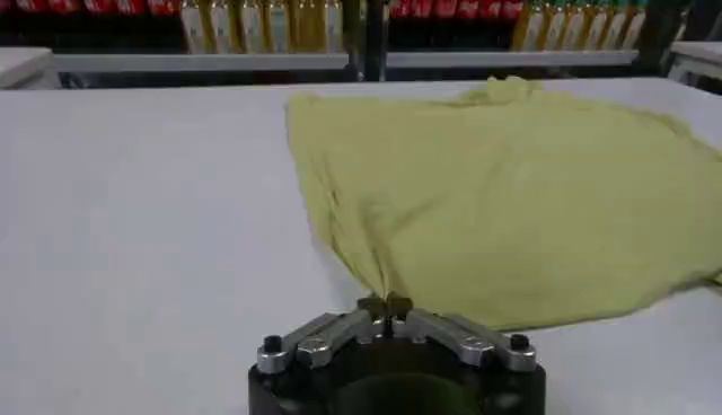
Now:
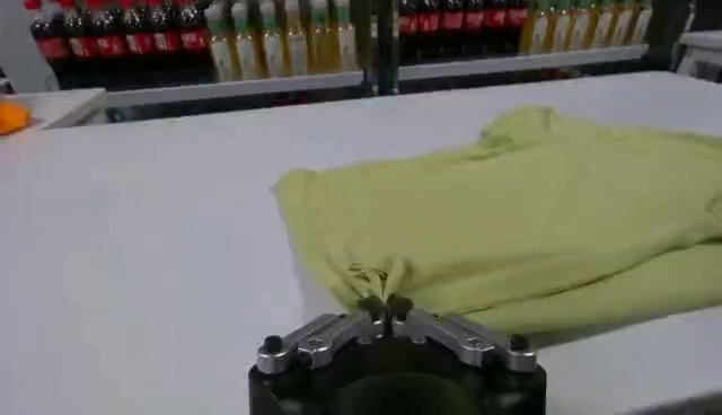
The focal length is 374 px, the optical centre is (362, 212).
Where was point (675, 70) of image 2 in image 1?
[665, 76]
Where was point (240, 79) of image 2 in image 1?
[214, 52]
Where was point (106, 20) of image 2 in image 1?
out of view
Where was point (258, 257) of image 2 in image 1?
[208, 273]
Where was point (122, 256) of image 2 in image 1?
[28, 263]
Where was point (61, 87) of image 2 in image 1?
[0, 42]
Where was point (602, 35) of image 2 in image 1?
[596, 37]
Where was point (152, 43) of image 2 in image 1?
[113, 3]
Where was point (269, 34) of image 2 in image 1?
[247, 4]
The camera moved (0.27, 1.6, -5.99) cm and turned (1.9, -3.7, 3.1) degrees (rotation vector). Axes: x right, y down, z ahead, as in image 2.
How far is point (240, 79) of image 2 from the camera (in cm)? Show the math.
Match in image 1: (214, 52)
Lens distortion: small
Corrected for the turn = (214, 52) rotated by (-1.9, 3.7, -3.1) degrees = (235, 77)
Shift in x = 235 - 240 = -5 px, too small to triangulate
Depth by eye ~ 109.1 cm
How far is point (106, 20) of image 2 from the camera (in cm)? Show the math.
Match in image 1: out of view, so can't triangulate
Depth by eye ~ 96.3 cm
